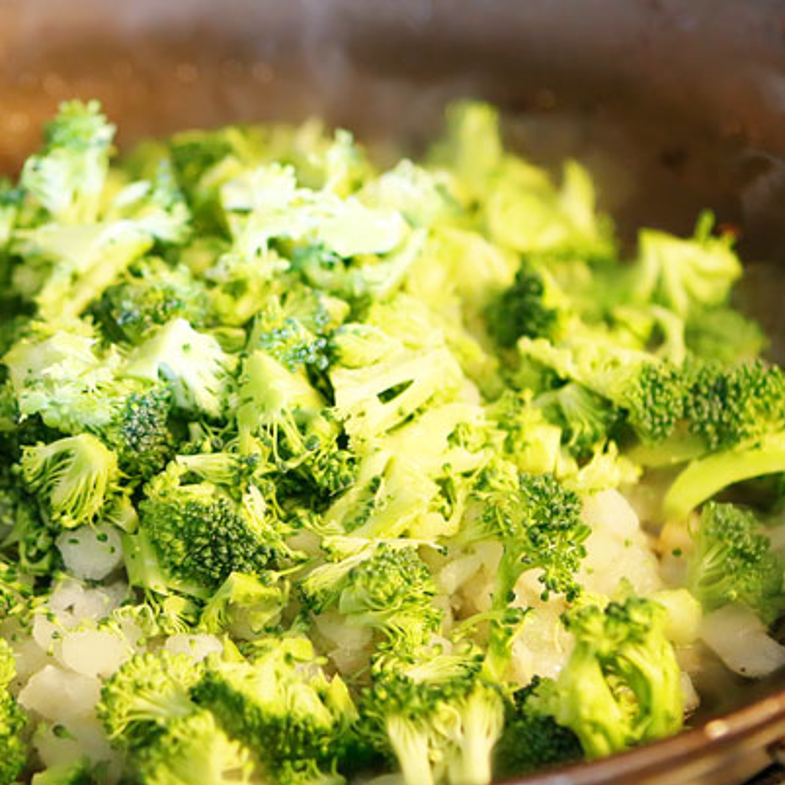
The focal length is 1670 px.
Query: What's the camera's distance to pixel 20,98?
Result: Roughly 43.4 cm
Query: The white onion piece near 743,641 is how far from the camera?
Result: Roughly 31.3 cm
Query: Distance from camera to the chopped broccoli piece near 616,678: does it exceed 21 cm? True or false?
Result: True
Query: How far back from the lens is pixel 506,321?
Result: Roughly 35.9 cm
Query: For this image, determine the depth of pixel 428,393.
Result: Roughly 33.0 cm
